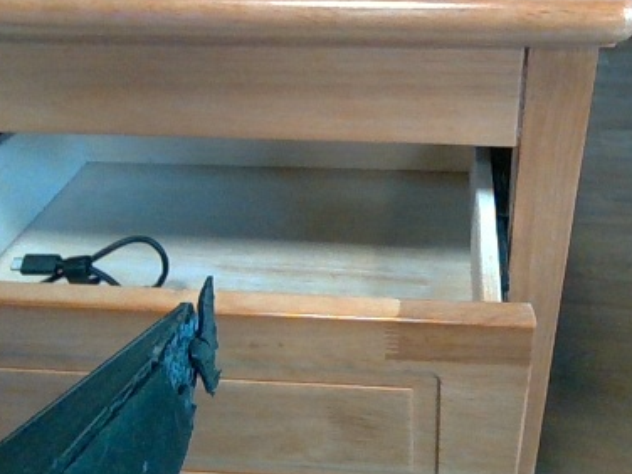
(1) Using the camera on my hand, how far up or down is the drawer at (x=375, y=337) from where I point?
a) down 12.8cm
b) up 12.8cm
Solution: a
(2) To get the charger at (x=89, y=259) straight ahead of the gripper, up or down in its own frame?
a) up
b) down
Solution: b
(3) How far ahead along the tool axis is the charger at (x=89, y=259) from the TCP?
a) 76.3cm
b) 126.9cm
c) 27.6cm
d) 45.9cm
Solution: c
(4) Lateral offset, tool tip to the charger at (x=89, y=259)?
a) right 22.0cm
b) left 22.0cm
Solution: b
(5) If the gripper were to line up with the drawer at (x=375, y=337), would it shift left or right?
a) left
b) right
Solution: a
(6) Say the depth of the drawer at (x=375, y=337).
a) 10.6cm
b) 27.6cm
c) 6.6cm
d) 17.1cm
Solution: b
